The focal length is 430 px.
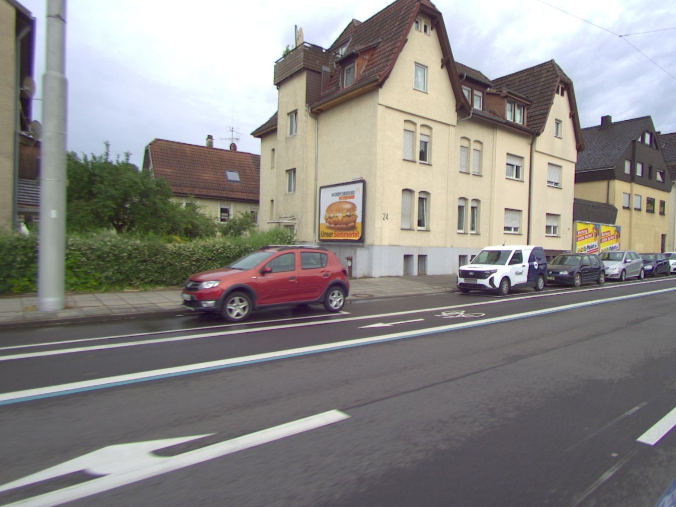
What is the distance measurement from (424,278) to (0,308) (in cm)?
1484

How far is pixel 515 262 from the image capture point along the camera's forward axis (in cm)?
1507

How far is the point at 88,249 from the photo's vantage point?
12550 millimetres

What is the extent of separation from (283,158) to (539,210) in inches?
637

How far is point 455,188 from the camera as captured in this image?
22332 mm

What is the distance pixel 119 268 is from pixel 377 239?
10.3 m

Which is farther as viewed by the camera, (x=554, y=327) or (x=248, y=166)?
(x=248, y=166)

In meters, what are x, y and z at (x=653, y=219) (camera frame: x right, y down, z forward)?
(28.47, -2.98, 37.37)

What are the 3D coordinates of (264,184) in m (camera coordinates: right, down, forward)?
(-4.83, -4.37, 28.48)

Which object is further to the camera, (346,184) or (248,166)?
(248,166)

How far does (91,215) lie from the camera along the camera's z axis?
606 inches

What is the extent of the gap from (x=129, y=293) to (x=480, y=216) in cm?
1821

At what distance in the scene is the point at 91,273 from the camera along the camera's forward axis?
12652 millimetres

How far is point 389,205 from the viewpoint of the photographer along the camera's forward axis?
19.5 meters

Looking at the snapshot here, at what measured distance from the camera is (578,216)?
29927 mm

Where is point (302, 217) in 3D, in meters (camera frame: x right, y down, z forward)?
(-1.86, -1.83, 22.80)

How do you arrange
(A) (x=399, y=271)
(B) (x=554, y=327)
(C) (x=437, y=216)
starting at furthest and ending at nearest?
(C) (x=437, y=216), (A) (x=399, y=271), (B) (x=554, y=327)

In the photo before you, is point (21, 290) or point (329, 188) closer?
point (21, 290)

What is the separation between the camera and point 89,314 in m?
9.42

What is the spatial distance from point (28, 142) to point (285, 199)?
46.6 ft

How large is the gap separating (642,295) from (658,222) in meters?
30.9

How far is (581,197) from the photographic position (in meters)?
30.4

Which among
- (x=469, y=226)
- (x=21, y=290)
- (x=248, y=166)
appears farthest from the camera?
(x=248, y=166)
